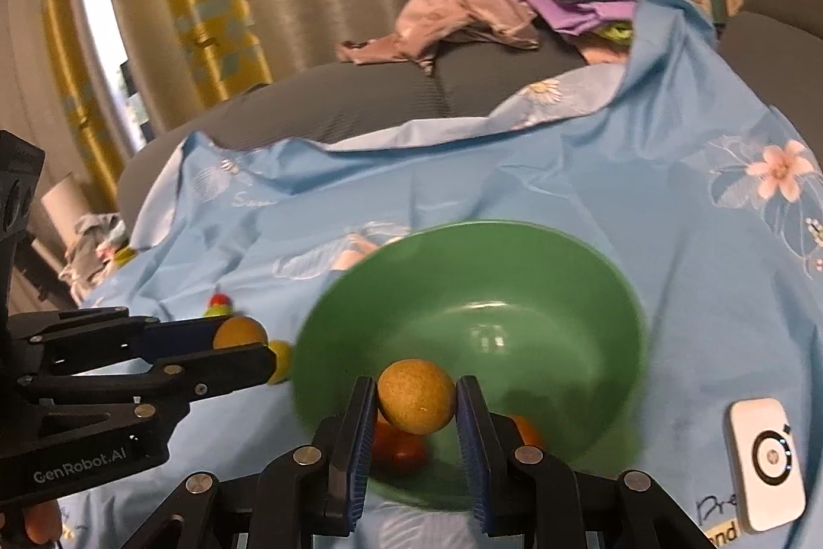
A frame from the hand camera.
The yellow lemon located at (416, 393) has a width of 24 mm.
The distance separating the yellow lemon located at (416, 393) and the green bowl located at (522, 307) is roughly 190 mm.
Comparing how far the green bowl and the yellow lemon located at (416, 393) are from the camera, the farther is the green bowl.
